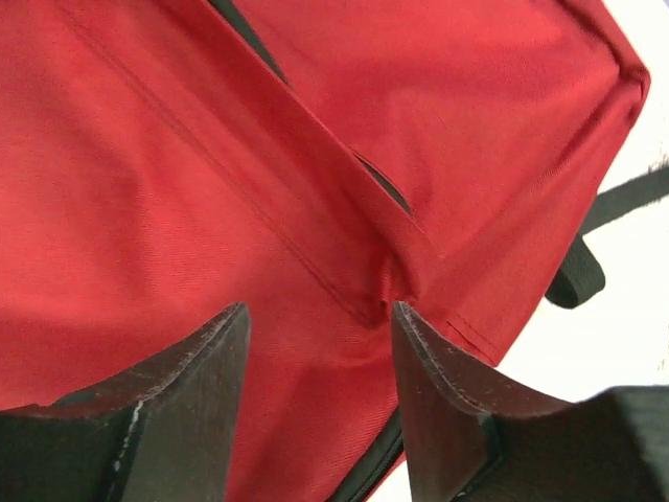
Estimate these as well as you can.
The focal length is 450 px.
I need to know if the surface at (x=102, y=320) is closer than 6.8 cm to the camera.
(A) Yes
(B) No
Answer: (B)
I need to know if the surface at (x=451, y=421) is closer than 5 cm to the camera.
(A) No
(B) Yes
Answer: (A)
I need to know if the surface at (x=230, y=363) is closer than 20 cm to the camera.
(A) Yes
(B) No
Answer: (A)
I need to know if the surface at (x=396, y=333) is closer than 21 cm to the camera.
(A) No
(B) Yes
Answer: (B)
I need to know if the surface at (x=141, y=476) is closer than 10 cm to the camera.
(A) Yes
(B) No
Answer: (A)
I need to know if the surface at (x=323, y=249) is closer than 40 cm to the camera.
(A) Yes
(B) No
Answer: (A)
